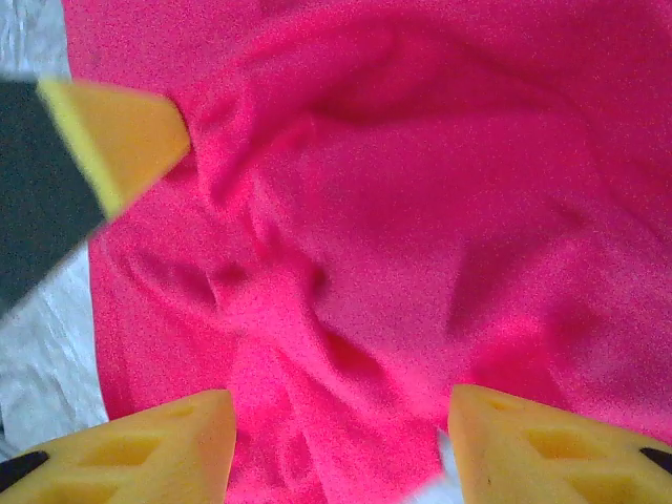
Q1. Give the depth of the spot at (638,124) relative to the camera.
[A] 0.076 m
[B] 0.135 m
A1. B

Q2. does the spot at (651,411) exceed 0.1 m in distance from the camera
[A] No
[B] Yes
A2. B

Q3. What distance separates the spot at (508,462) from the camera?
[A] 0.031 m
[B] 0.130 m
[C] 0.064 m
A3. C

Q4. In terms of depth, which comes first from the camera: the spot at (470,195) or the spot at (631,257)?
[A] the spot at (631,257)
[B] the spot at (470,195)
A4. A

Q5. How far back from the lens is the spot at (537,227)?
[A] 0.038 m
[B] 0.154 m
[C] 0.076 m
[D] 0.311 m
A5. B

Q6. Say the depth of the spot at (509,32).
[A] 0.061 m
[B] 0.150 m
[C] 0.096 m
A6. B

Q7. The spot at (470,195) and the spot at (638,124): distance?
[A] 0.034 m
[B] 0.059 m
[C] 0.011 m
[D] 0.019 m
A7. B

